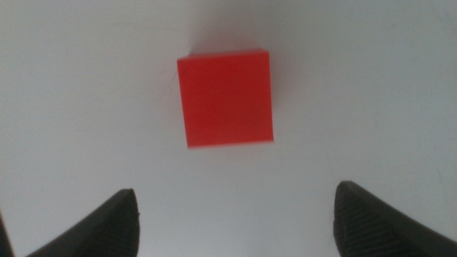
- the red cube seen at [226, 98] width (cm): 5
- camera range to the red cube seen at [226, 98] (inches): 7
